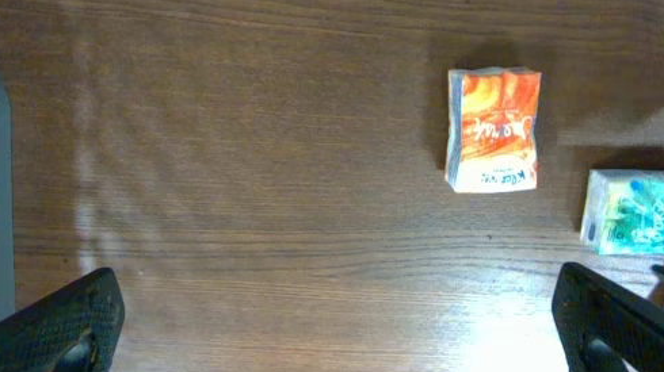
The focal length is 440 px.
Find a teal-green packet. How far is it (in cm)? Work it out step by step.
Position in the image: (648, 207)
Opposite edges: (651, 172), (651, 253)
Size in the image = 253 - 172 = 81 px
Actual size ~ 5.3 cm
Depth = focal length * actual size / size in the image = 440 * 5.3 / 81 = 28.8 cm
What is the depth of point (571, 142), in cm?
30.0
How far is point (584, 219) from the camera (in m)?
0.309
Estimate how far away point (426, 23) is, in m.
0.280
